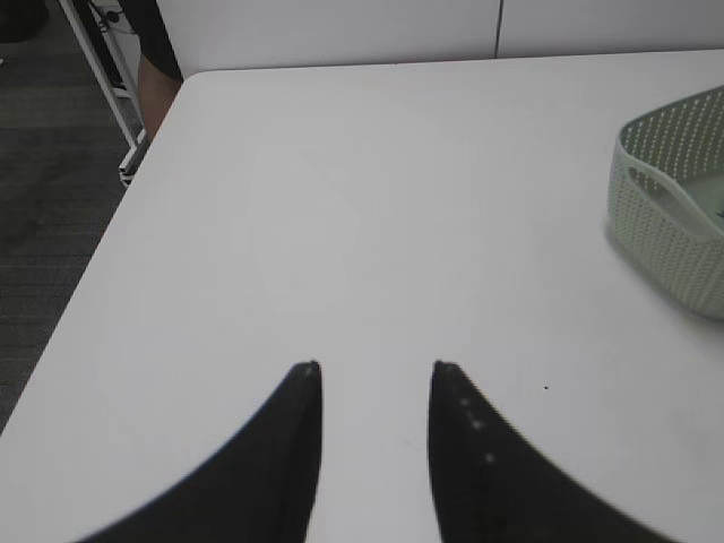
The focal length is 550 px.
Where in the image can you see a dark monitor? This photo doesn't show any dark monitor.
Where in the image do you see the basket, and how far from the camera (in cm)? <668, 215>, 36.1 centimeters
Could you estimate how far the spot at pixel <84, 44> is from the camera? The spot at pixel <84, 44> is at a depth of 132.8 centimeters.
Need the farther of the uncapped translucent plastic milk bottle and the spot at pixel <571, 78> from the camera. I don't see the uncapped translucent plastic milk bottle anywhere in the frame.
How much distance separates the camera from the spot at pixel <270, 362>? The camera's distance to the spot at pixel <270, 362> comes out to 40.0 centimeters.
